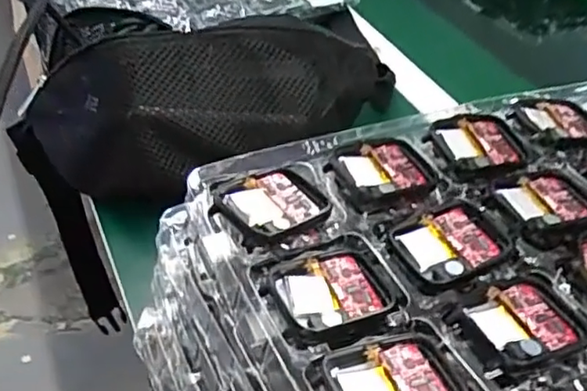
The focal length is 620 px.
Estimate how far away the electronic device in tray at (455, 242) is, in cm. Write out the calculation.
Opposite edges: (405, 266), (493, 226)
Actual size ≈ 4.0 cm
Size in pixels = √((493 − 405)² + (266 − 226)²) = 97 px
Distance from the camera = focal length × actual size ÷ size in pixels = 620 × 4.0 ÷ 97 = 25.6 cm
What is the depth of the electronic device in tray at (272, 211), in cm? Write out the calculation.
Opposite edges: (232, 222), (315, 187)
Actual size ≈ 3.8 cm
Size in pixels = √((315 − 232)² + (222 − 187)²) = 90 px
Distance from the camera = focal length × actual size ÷ size in pixels = 620 × 3.8 ÷ 90 = 26.2 cm
